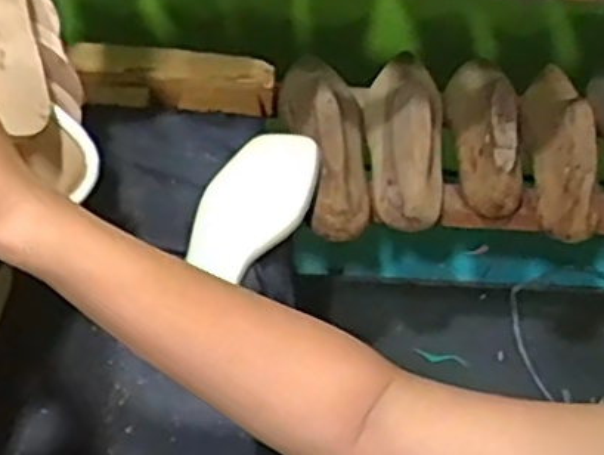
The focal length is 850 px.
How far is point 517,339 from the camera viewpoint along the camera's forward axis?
0.947m

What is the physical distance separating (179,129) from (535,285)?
476 millimetres

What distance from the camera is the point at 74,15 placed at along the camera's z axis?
1.035 meters

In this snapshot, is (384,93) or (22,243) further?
(384,93)

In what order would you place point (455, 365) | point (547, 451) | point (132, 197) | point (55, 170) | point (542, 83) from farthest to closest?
point (455, 365)
point (542, 83)
point (132, 197)
point (55, 170)
point (547, 451)

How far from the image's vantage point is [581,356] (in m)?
0.928

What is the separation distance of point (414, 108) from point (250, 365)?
0.420 metres

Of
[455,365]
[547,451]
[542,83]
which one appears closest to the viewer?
[547,451]

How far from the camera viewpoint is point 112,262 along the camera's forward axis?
377 millimetres

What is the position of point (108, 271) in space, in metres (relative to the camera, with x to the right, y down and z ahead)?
(-0.085, 0.019, 0.375)

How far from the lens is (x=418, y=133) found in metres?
0.735

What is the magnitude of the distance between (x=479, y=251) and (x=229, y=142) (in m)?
0.400

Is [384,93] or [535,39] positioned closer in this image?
[384,93]

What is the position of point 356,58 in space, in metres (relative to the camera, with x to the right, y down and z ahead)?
(0.069, -0.212, 1.072)

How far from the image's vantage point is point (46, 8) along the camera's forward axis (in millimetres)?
553

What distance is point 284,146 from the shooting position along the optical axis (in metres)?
0.723

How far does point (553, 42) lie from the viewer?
0.992 meters

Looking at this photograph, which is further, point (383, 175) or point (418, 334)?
point (418, 334)

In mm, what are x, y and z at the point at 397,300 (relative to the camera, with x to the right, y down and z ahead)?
(112, 85, 978)

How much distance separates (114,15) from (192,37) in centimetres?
9.5

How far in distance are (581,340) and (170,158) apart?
508 millimetres

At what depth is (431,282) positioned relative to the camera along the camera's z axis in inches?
40.00

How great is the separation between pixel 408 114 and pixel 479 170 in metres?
0.081
